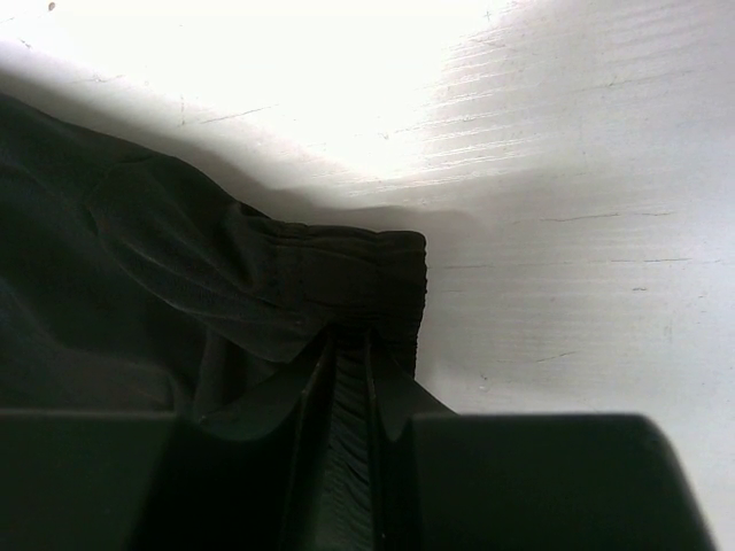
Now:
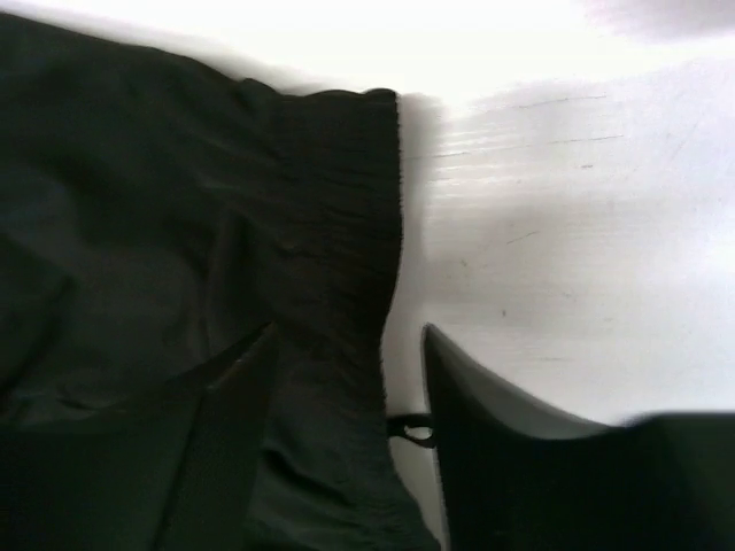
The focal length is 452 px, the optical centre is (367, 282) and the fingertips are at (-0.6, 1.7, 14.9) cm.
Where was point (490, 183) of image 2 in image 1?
[517, 298]
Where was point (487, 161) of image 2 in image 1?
[514, 275]
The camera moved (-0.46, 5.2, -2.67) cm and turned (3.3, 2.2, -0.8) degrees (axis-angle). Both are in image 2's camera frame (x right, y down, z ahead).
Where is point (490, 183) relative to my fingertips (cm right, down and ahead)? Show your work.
Match in image 1: (517, 298)
Lens distortion: small
Without the rotation = (517, 298) rotated by (-3.3, -2.2, 0.8) degrees = (498, 326)
Shift in y = 326 - 183 = 143 px
Pixels from centre = 326 - 282 = 44 px
Depth = (focal length * move down - pixels from centre * move ahead) / shift = (452 * 5.2 - 44 * (-2.67)) / 143 = (2350.4 - (-117.48)) / 143 = 2467.88 / 143 = 17.3 cm
Right of the camera = (x - centre x) * depth / focal length = (490 - 367) * 17.3 / 452 = 4.7 cm
Down from the camera = (y - centre y) * depth / focal length = (183 - 282) * 17.3 / 452 = -3.8 cm
From the fingertips = (right, down, depth) - fingertips = (4.7, -3.8, 17.3) - (-0.6, 1.7, 14.9) = (5.3, -5.5, 2.4) cm
Between the fingers? no
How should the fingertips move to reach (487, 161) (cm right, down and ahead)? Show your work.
Match in image 1: (514, 275)
Lens distortion: small
Without the rotation = (514, 275) rotated by (-3.3, -2.2, 0.8) degrees = (495, 303)
Shift in y = 303 - 161 = 142 px
Pixels from centre = 303 - 282 = 21 px
Depth = (focal length * move down - pixels from centre * move ahead) / shift = (452 * 5.2 - 21 * (-2.67)) / 142 = (2350.4 - (-56.07)) / 142 = 2406.47 / 142 = 16.9 cm
Right of the camera = (x - centre x) * depth / focal length = (487 - 367) * 16.9 / 452 = 4.5 cm
Down from the camera = (y - centre y) * depth / focal length = (161 - 282) * 16.9 / 452 = -4.5 cm
From the fingertips = (right, down, depth) - fingertips = (4.5, -4.5, 16.9) - (-0.6, 1.7, 14.9) = (5.1, -6.2, 2.0) cm
Between the fingers? no
